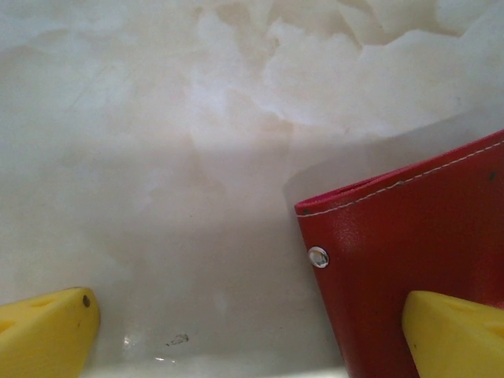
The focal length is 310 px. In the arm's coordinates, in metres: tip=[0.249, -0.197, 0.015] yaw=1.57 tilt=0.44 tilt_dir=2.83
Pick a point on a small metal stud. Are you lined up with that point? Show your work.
Small metal stud: pixel (319, 257)
Spot straight below the gripper: (246, 297)
Offset right in the image ≈ 0.020 m
Offset up in the image ≈ 0.016 m
Image right, in the arm's axes = (cos(yaw), sin(yaw)) = (cos(1.57), sin(1.57)) = (0.001, 1.000)
Image up, in the arm's axes = (-sin(yaw), cos(yaw)) = (-1.000, 0.001)
Move = offset right × image right + offset up × image up = 0.020 × (0.001, 1.000) + 0.016 × (-1.000, 0.001) = (-0.016, 0.020) m
Goal = tip + move = (0.249, -0.197) + (-0.016, 0.020) = (0.233, -0.177) m
Length of the move = √((-0.016)² + 0.020²) = 0.026 m
Lined up (within 0.02 m)? 0.026 ≥ 0.02, so no
